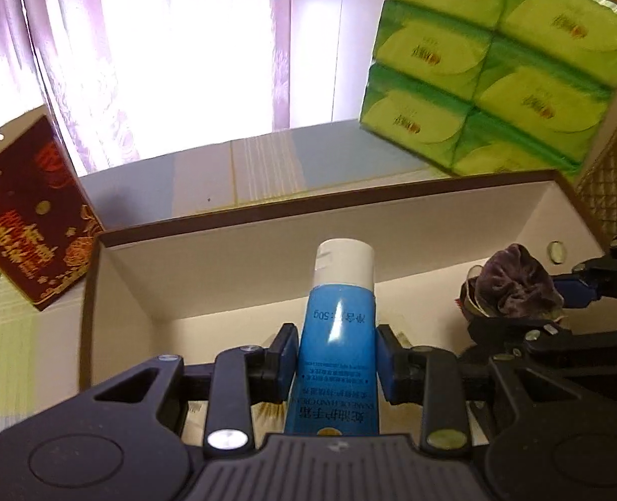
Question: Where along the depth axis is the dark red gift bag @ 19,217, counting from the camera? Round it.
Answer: The camera is 22 centimeters from the dark red gift bag @ 19,217.

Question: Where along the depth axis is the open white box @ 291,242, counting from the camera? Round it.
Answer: The camera is 25 centimeters from the open white box @ 291,242.

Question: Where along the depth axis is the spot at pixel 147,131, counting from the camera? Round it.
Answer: The camera is 121 centimeters from the spot at pixel 147,131.

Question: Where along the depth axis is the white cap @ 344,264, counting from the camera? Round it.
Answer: The camera is 16 centimeters from the white cap @ 344,264.

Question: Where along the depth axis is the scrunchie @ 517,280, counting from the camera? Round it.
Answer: The camera is 17 centimeters from the scrunchie @ 517,280.

